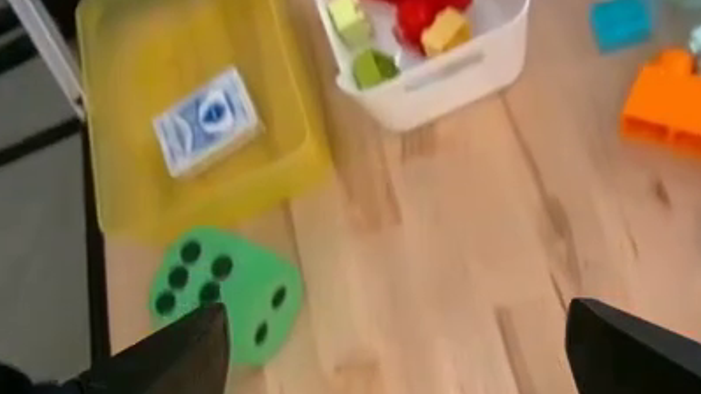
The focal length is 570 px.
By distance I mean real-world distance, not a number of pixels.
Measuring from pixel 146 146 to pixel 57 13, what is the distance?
0.179 m

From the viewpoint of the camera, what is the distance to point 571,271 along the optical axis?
1.237 ft

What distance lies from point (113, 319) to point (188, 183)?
0.442 ft

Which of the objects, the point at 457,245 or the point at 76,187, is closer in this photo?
the point at 457,245

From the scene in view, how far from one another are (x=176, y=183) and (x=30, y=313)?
54.30 inches

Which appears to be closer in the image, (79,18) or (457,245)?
(457,245)

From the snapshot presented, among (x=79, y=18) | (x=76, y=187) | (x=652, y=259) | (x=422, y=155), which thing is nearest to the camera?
(x=652, y=259)

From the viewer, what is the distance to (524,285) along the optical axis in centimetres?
38.5

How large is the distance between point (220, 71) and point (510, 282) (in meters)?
0.328

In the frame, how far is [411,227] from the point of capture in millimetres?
427

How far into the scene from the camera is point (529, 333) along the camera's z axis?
1.223ft

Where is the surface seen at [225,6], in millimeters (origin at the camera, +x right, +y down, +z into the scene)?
(-121, -185, 571)

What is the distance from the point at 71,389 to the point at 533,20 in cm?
45.1

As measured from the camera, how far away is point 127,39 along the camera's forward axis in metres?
0.580

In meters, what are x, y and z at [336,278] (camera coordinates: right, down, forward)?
(-0.010, 0.062, 0.434)

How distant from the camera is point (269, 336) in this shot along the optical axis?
15.91 inches

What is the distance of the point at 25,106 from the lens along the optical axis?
6.396ft

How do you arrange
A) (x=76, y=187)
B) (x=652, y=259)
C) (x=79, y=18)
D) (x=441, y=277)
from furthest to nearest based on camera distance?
(x=76, y=187)
(x=79, y=18)
(x=441, y=277)
(x=652, y=259)

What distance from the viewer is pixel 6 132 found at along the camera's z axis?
6.366 feet

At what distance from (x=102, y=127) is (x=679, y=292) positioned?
1.531 feet

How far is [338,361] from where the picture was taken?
41.1 cm

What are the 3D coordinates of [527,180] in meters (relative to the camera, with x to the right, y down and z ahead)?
(0.127, -0.012, 0.409)

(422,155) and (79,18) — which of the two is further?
(79,18)
